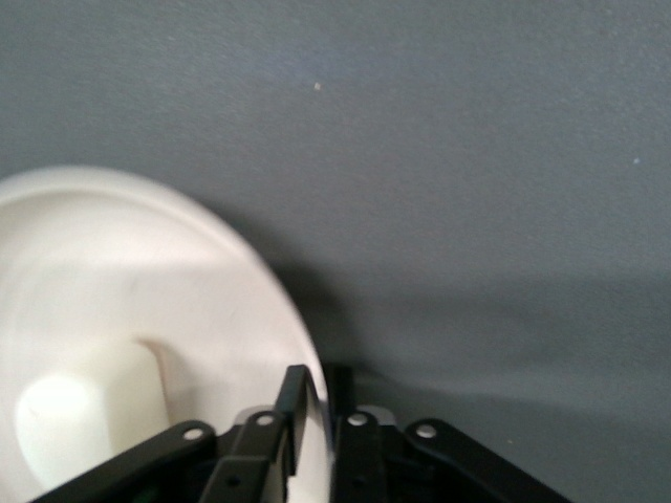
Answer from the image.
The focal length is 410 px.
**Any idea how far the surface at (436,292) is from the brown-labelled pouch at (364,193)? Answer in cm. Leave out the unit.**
not in the image

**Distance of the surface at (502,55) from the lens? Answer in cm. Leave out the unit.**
13.6

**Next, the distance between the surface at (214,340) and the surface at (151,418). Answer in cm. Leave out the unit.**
3.9

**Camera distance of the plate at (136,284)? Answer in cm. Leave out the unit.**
17.0

